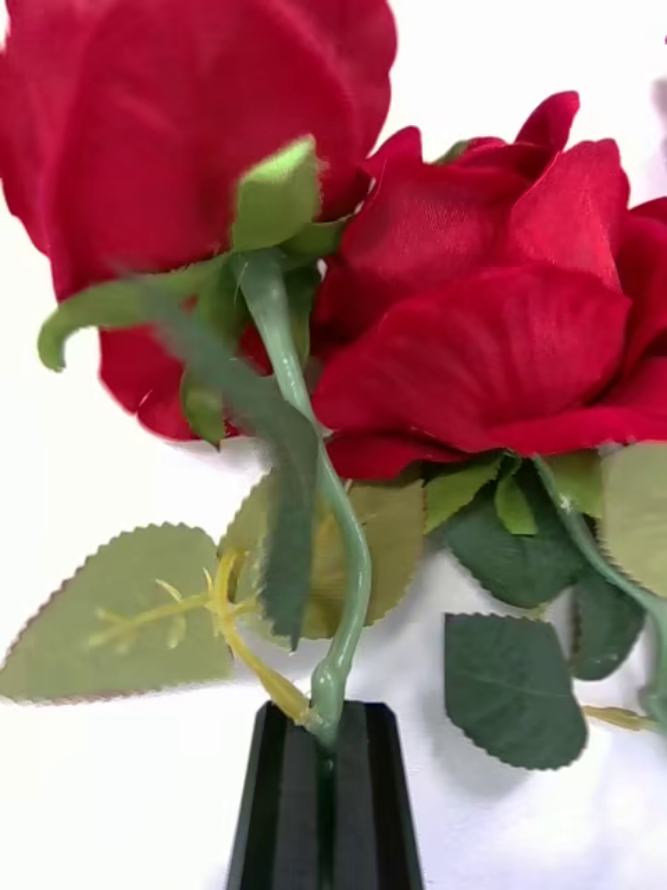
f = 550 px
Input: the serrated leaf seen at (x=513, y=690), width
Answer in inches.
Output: It's about 1.1 inches across.
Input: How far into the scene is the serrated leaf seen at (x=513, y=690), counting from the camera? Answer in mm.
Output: 123 millimetres or so.
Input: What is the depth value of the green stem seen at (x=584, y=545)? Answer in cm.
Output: 13.1 centimetres, roughly.
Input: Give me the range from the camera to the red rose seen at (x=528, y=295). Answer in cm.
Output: Its depth is about 8.9 centimetres.
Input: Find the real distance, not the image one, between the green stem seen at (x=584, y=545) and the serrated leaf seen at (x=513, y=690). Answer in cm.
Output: Close to 3.8 centimetres.
